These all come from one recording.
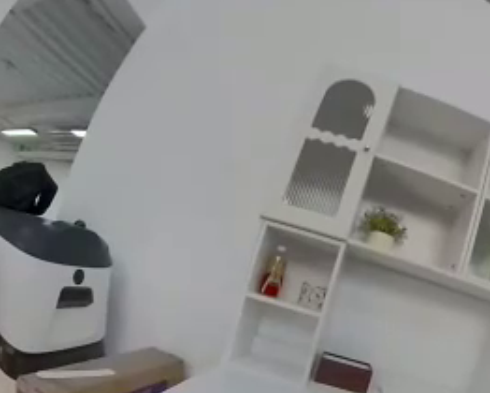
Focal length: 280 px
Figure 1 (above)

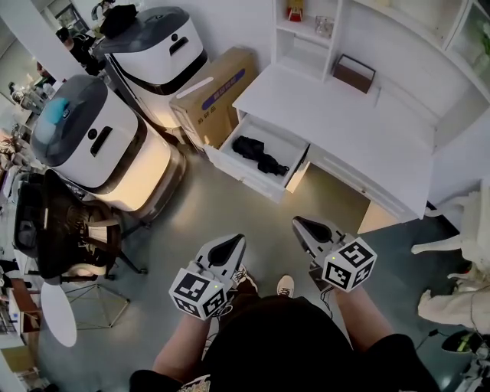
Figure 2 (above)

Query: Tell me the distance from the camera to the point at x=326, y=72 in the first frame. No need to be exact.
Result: Close to 111 cm.
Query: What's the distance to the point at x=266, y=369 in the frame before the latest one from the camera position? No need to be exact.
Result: About 87 cm.
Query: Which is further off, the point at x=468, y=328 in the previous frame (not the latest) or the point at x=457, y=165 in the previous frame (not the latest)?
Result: The point at x=457, y=165 in the previous frame (not the latest) sits farther back.
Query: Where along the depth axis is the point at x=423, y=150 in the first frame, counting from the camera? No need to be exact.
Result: That's 114 cm.
